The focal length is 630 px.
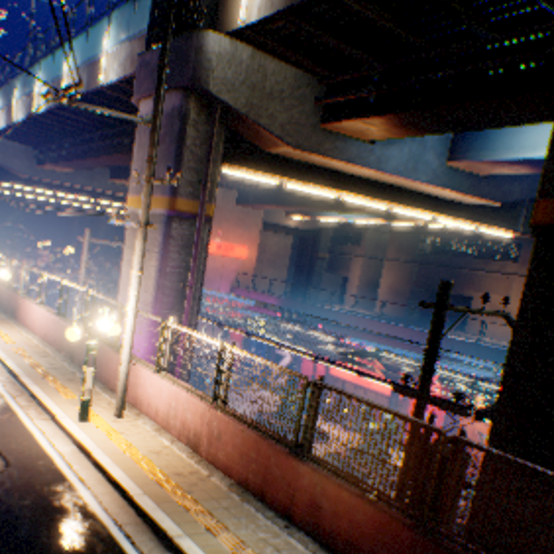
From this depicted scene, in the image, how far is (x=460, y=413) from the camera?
32.1 ft

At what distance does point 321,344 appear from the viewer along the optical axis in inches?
1677

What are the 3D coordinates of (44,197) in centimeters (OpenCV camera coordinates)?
(-2267, -739, 6052)

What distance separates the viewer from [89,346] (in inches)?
483

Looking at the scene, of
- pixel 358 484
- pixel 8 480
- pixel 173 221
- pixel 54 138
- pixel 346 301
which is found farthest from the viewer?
pixel 346 301

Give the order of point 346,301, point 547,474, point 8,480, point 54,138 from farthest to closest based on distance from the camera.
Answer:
point 346,301, point 54,138, point 8,480, point 547,474

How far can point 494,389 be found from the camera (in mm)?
21273

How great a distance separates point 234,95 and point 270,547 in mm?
12629

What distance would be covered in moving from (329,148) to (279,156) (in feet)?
5.20

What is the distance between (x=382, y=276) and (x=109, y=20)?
49.4 m

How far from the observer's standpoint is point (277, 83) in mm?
18319

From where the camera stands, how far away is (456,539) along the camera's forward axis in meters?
6.78

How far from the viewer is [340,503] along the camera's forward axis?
8.30 m

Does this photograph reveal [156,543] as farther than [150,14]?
No

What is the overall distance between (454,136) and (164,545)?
17.9 metres

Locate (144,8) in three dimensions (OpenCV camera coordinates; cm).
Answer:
(-451, -864, 2197)

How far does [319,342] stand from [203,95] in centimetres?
2721

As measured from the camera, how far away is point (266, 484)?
968 centimetres

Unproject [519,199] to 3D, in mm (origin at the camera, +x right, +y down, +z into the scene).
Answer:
(8773, -2606, 24935)

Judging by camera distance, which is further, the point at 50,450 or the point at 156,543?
the point at 50,450

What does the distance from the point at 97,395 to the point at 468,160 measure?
14.2 m

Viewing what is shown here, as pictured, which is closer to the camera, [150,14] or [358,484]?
[358,484]

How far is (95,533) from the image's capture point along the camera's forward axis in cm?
807
